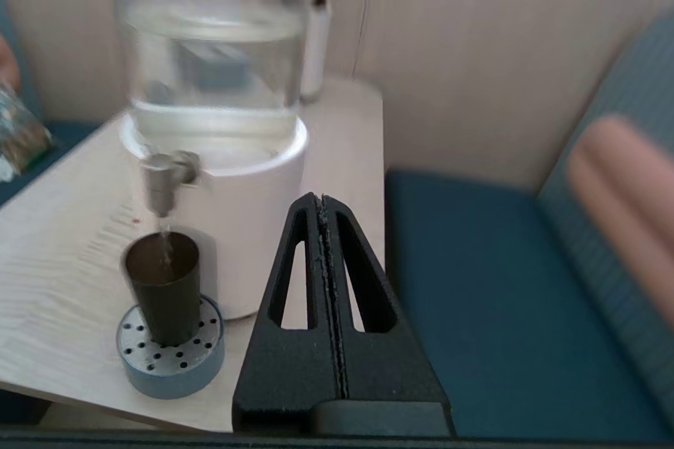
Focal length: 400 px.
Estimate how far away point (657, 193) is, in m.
0.907
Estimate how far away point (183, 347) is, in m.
0.451
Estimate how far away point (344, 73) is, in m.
1.274
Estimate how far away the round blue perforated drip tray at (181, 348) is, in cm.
43.4
